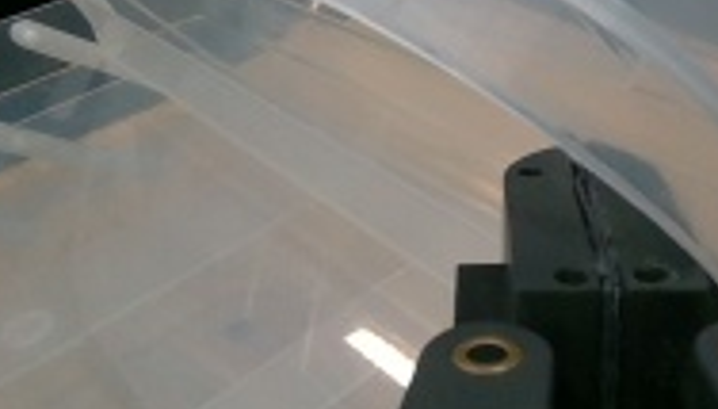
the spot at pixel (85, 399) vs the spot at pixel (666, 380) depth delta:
23.5 centimeters
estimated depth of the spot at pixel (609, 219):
9.1 centimeters
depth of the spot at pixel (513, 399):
6.5 centimeters
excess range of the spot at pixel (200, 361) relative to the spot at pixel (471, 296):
22.6 centimeters
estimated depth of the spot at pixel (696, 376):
6.6 centimeters
